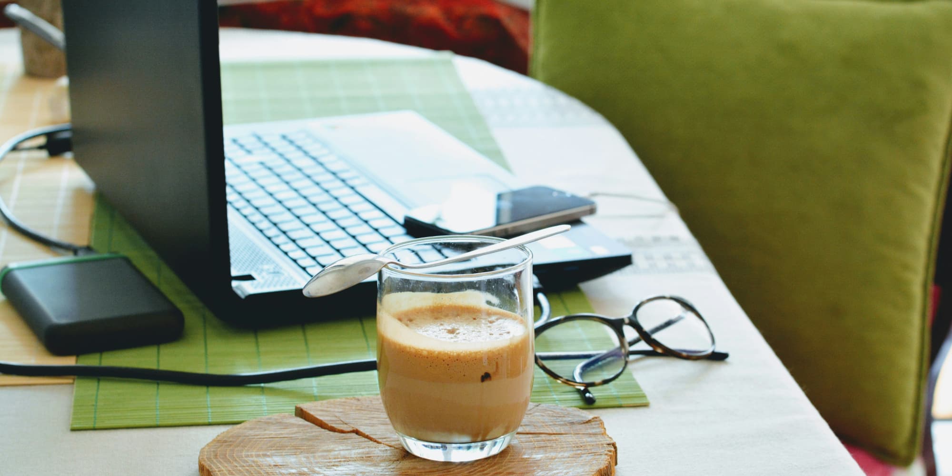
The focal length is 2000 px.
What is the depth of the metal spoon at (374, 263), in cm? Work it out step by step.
Opposite edges: (303, 291), (567, 224)
Real size across the line of sight ≈ 12.8 cm
Size in the image = √((567 - 303)² + (291 - 224)²) = 272 px
Depth = focal length · real size / size in the image = 2000 · 12.8 / 272 = 94.1 cm
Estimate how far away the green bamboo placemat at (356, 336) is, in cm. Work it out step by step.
Opposite edges: (70, 423), (646, 397)
Real size across the line of sight ≈ 31.0 cm
Size in the image = √((646 - 70)² + (423 - 397)²) = 577 px
Depth = focal length · real size / size in the image = 2000 · 31.0 / 577 = 107.5 cm
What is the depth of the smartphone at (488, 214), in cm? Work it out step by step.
Opposite edges: (405, 215), (595, 212)
Real size across the line of sight ≈ 11.7 cm
Size in the image = √((595 - 405)² + (215 - 212)²) = 190 px
Depth = focal length · real size / size in the image = 2000 · 11.7 / 190 = 123.2 cm
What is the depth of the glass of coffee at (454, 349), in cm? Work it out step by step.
Opposite edges: (454, 235), (454, 462)
Real size across the line of sight ≈ 10.8 cm
Size in the image = 462 - 235 = 227 px
Depth = focal length · real size / size in the image = 2000 · 10.8 / 227 = 95.2 cm
